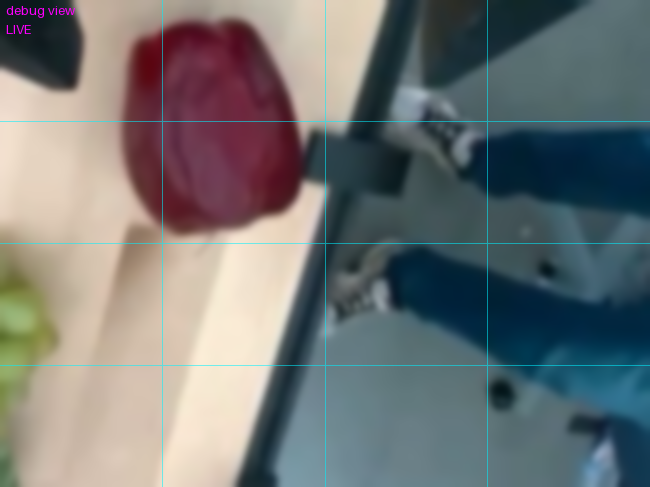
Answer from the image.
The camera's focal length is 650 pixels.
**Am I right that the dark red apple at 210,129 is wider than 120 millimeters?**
No

